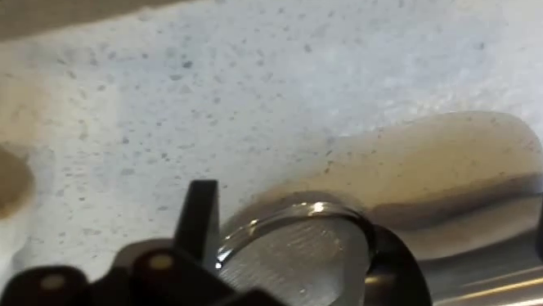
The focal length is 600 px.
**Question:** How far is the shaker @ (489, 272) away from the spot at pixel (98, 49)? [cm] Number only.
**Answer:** 22.6

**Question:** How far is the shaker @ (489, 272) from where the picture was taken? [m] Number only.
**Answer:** 0.313

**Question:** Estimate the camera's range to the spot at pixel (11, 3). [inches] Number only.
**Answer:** 7.9

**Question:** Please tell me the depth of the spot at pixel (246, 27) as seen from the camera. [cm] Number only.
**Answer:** 21.9

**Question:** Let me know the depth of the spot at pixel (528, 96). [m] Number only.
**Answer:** 0.324

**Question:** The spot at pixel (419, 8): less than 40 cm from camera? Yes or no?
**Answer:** yes

